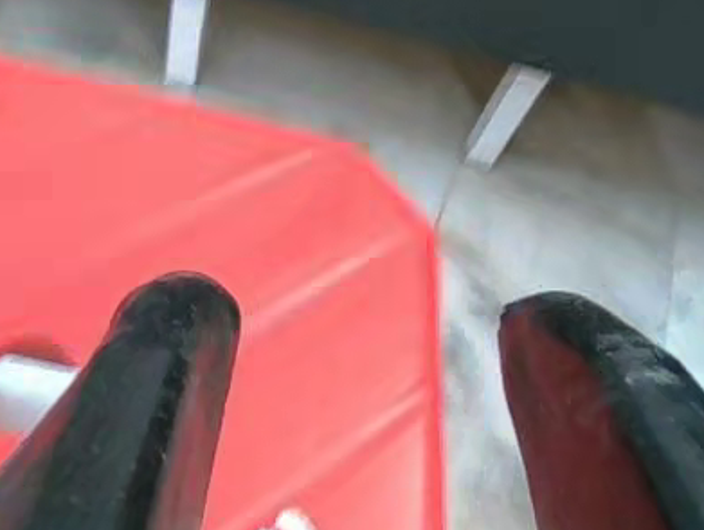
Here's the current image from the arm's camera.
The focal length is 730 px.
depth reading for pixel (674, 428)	65 millimetres.
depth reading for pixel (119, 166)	246 millimetres.
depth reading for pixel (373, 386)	232 millimetres.
